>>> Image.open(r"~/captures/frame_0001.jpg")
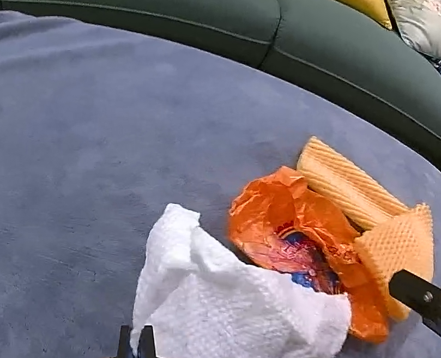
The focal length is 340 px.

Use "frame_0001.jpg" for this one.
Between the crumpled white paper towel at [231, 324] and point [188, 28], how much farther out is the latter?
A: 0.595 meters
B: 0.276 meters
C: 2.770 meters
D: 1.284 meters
A

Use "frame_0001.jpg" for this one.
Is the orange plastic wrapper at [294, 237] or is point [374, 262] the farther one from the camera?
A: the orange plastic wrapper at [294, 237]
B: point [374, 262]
A

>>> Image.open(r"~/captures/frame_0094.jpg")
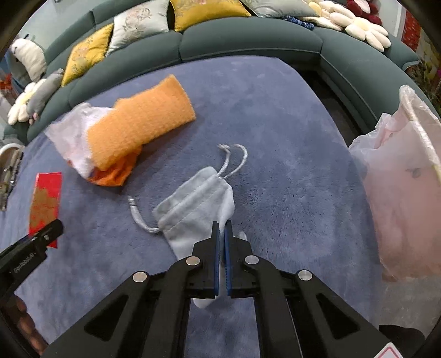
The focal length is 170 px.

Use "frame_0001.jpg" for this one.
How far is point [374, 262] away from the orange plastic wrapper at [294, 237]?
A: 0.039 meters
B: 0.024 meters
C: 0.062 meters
C

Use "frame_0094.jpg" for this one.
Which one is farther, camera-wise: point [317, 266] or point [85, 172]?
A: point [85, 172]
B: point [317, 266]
A

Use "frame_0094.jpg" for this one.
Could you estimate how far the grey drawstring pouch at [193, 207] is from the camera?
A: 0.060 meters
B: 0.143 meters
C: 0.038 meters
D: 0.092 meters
B

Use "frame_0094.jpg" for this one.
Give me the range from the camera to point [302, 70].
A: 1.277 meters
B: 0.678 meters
B

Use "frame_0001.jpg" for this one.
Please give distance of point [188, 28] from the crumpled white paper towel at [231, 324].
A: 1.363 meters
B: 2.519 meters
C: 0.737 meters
C

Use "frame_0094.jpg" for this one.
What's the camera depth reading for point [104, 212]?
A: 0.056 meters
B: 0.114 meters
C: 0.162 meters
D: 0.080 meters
C

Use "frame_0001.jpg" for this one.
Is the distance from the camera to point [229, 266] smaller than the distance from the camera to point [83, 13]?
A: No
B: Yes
B

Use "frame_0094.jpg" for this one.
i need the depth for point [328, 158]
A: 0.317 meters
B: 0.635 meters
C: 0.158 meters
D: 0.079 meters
C

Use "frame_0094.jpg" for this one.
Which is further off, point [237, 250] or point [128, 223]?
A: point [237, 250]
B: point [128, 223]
B

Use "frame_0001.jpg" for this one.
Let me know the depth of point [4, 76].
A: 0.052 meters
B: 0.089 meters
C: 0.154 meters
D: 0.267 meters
D

